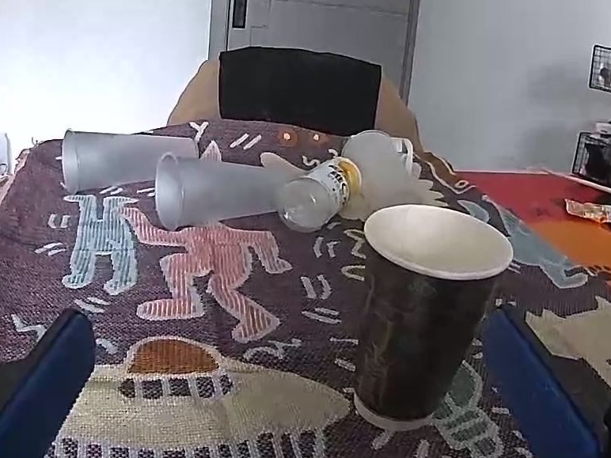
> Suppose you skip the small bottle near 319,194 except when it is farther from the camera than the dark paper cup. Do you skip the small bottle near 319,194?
no
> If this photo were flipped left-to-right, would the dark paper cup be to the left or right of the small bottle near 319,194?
left
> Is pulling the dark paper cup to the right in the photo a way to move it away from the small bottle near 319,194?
yes
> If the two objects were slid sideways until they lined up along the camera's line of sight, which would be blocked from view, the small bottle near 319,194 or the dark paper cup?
the small bottle
